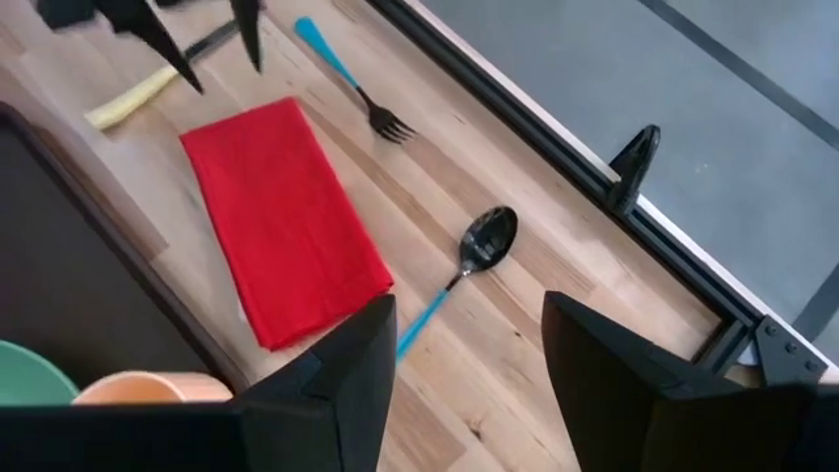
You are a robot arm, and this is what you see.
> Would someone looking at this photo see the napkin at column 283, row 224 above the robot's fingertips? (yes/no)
yes
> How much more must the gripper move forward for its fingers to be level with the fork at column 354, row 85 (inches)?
14.6 in
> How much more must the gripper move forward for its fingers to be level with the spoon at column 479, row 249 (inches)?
10.0 in
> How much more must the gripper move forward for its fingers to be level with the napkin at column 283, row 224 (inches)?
10.6 in
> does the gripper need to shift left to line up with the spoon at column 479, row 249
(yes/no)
no
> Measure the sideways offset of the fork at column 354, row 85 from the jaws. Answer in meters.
0.087 m to the left
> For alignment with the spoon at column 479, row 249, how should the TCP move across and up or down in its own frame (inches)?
1.3 in to the right, 3.4 in down
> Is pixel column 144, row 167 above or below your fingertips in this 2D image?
above
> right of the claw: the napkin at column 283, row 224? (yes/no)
no
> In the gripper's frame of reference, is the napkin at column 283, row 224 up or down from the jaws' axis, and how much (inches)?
2.7 in down
